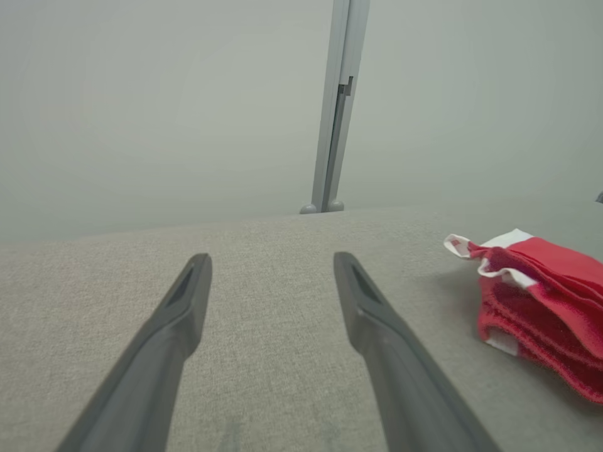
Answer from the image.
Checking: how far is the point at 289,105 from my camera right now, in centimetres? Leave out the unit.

59.3

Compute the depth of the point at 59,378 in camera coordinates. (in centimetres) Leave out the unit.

16.1

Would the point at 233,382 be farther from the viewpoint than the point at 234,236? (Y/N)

N

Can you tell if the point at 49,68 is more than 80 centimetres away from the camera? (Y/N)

N

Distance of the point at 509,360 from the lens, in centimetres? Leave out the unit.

20.1

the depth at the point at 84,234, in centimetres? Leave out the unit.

57.6

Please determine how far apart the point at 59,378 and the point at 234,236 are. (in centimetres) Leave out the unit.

19.5

